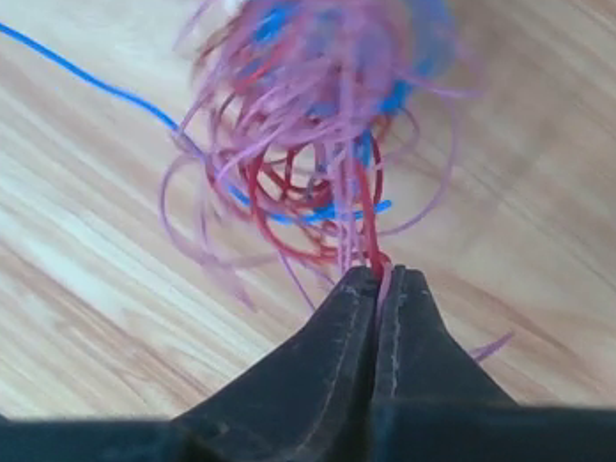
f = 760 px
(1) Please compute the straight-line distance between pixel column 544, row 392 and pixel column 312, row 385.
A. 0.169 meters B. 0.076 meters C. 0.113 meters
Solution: A
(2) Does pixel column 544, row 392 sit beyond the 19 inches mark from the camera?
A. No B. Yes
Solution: A
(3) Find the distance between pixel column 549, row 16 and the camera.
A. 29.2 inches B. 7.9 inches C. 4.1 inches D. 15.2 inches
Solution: B
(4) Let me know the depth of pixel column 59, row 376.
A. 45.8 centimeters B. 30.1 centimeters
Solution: B
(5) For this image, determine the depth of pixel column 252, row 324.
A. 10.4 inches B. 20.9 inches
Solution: A
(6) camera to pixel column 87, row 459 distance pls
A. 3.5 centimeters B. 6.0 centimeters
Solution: A
